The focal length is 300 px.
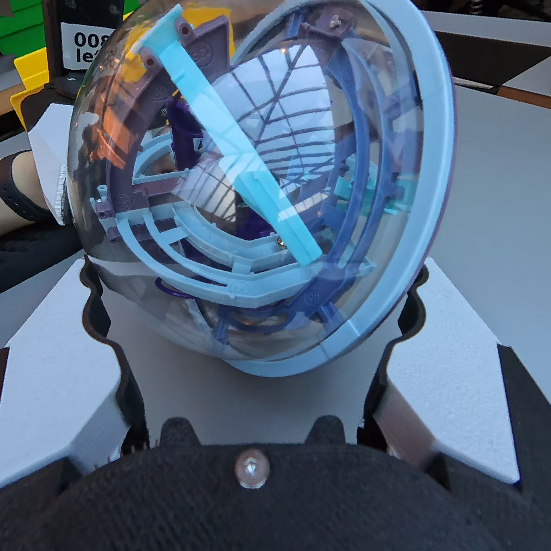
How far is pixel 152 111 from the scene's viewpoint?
0.291 feet

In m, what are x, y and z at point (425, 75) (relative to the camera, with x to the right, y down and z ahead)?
(0.043, -0.058, 0.085)

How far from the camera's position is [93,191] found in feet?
0.317

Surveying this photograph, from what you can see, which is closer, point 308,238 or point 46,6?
point 308,238

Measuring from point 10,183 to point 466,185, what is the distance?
1.283ft

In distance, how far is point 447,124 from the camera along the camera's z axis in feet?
0.270

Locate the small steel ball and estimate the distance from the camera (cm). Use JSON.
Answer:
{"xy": [280, 243], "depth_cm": 9.2}

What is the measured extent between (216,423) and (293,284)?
0.399 feet

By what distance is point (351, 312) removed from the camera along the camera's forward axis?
0.095 meters

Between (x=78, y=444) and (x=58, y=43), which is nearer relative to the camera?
(x=78, y=444)

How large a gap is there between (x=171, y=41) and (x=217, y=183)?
44mm

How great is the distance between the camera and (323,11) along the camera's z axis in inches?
3.47

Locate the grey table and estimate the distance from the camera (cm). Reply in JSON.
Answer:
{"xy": [514, 216], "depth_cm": 22.1}

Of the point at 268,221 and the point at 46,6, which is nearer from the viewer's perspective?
the point at 268,221

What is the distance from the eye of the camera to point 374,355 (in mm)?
181

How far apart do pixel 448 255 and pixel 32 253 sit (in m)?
0.358

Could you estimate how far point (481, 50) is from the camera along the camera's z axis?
36.8 cm

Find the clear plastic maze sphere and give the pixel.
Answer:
(256, 170)

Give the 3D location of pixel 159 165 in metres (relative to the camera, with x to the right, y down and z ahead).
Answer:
(-0.038, -0.036, 0.092)

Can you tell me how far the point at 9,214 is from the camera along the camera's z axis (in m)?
0.260
